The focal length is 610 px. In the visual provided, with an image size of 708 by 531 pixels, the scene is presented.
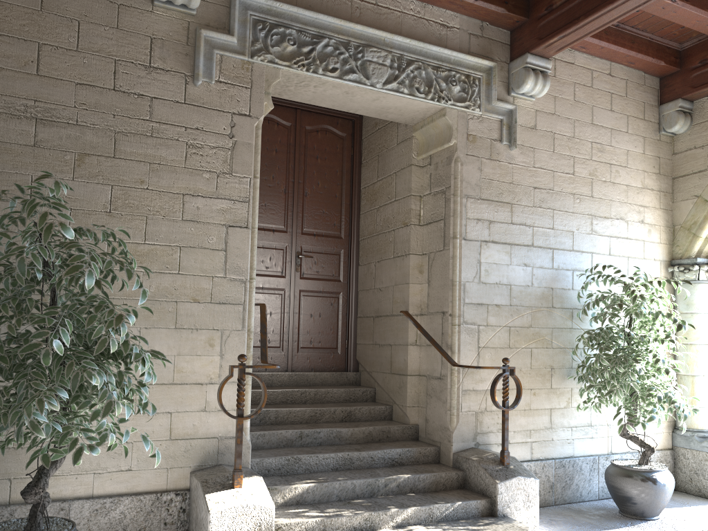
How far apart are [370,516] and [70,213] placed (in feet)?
6.75

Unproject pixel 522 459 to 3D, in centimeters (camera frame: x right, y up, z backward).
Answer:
(109, -107, -398)

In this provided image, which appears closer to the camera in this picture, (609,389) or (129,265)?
(129,265)

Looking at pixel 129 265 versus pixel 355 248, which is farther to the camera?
pixel 355 248

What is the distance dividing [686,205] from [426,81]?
92.2 inches

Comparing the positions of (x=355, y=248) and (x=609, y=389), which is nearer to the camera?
(x=609, y=389)

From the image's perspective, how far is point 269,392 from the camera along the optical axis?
415 centimetres

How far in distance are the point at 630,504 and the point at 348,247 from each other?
263cm

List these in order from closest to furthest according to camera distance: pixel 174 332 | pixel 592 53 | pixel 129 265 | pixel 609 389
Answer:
pixel 129 265, pixel 174 332, pixel 609 389, pixel 592 53

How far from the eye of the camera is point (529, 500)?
136 inches

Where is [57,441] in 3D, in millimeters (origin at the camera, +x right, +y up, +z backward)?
(-1005, -499, -2073)

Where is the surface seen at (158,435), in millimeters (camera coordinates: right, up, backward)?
(-952, -692, -2985)

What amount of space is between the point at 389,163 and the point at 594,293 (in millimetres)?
1693

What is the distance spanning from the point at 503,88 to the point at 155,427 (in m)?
3.01

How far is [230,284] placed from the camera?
318 centimetres

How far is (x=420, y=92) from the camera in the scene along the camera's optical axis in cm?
375

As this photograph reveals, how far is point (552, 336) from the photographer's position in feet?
13.6

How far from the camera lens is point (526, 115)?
13.6ft

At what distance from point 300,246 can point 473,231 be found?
1.39 meters

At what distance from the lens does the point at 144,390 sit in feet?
7.60

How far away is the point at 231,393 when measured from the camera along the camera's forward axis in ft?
10.3

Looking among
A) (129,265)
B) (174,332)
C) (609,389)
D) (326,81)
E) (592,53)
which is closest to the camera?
(129,265)

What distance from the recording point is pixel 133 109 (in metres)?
3.01
